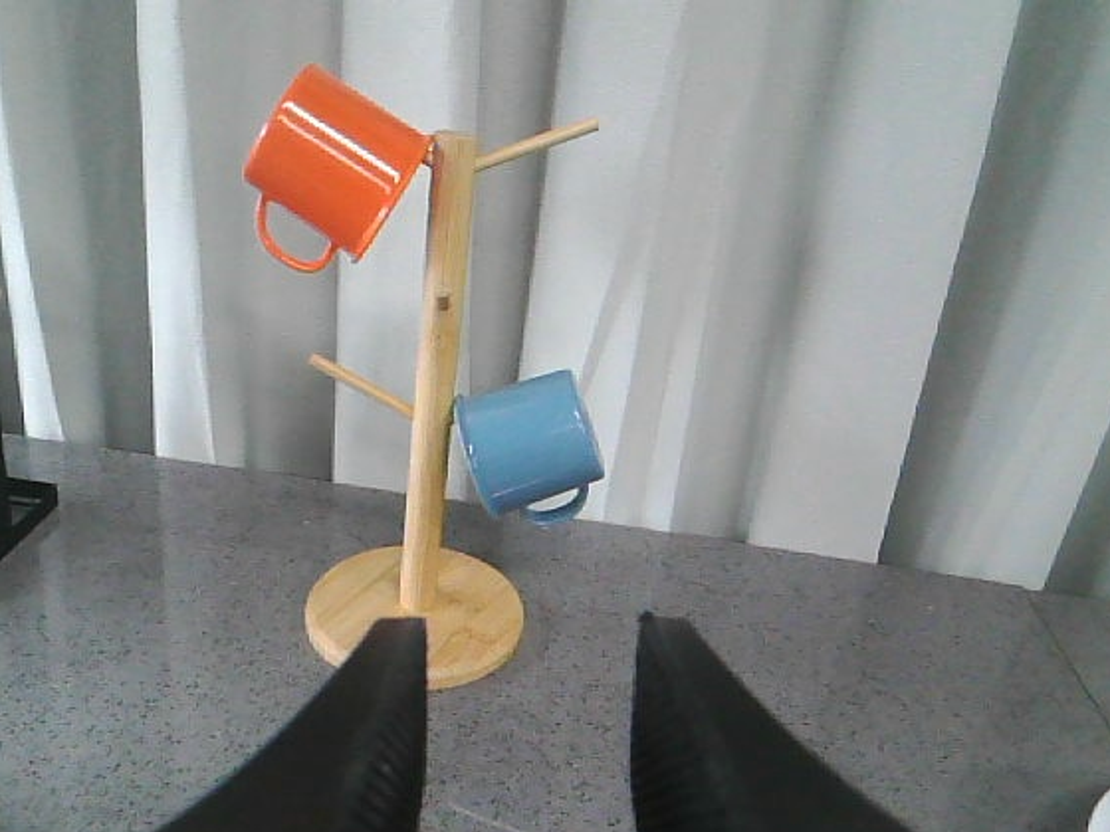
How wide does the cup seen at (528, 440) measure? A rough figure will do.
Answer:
approx. 0.07m
